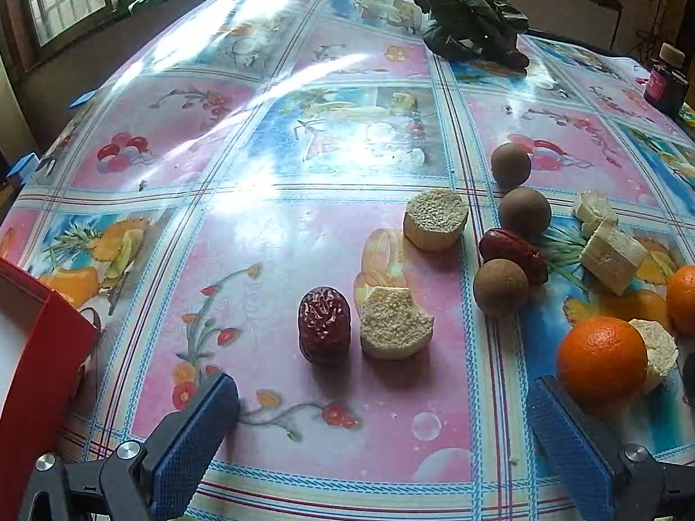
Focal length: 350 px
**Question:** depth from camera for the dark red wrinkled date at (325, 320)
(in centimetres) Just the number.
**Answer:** 11.2

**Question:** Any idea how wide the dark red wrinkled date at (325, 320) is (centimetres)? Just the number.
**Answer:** 1.8

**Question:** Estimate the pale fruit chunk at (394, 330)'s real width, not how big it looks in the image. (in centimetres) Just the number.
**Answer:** 2.4

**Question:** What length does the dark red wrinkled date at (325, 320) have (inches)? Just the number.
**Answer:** 1.0

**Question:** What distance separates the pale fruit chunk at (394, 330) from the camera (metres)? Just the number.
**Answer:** 0.113

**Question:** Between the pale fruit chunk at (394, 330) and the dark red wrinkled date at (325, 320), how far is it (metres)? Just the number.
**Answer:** 0.023

